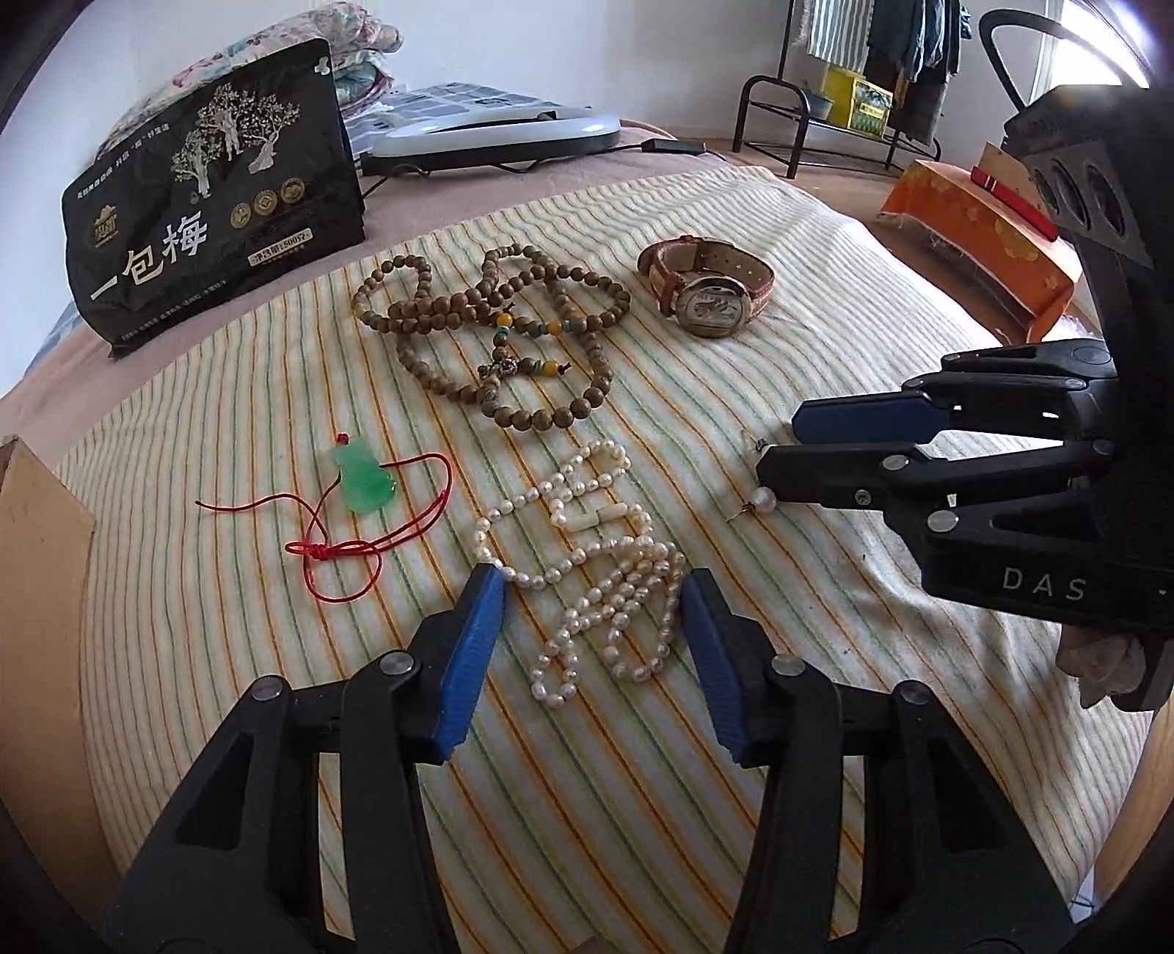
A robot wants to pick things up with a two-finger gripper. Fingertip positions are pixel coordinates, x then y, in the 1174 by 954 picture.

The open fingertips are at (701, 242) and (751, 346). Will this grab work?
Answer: Yes

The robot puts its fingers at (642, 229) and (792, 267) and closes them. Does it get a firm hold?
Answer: No

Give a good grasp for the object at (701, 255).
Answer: [[615, 262], [790, 309]]

